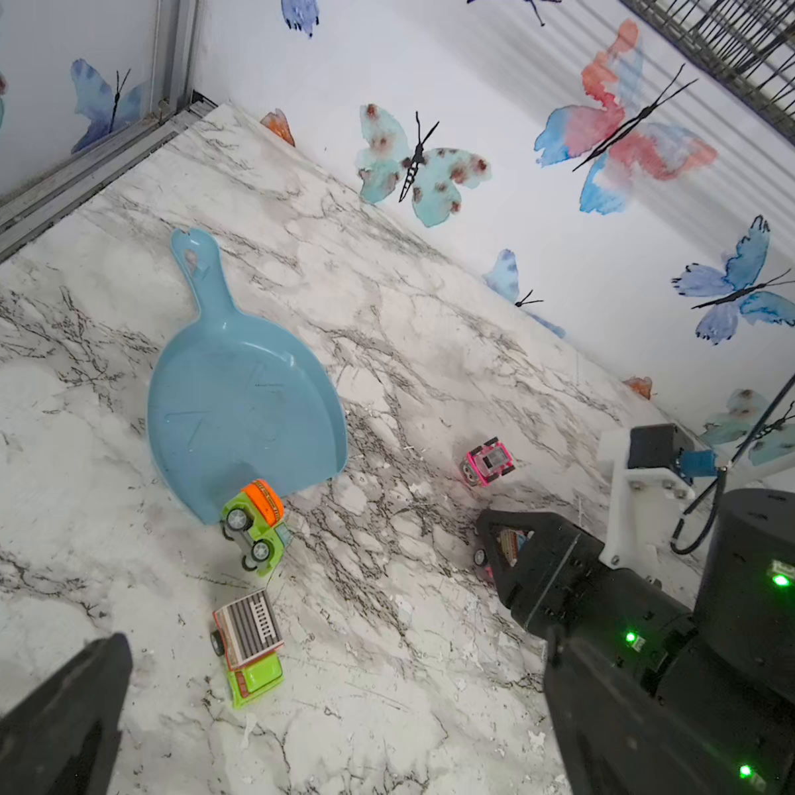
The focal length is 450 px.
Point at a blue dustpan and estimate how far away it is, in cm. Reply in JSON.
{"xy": [244, 406], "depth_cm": 33.1}
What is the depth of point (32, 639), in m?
0.224
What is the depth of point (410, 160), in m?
0.492
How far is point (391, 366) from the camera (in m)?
0.420
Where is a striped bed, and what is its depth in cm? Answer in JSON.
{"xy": [247, 642], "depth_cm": 22.9}
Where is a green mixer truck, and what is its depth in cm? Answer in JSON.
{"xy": [253, 526], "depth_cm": 26.8}
